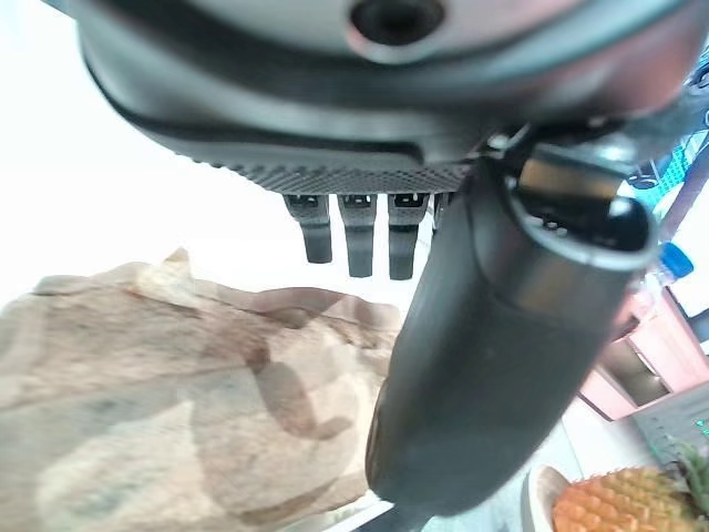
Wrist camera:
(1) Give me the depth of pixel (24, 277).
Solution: Approx. 14.1 centimetres
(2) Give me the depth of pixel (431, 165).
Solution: Approx. 6.2 centimetres
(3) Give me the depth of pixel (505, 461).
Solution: Approx. 6.9 centimetres
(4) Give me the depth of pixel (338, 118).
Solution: Approx. 5.0 centimetres
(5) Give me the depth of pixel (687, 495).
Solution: Approx. 26.8 centimetres
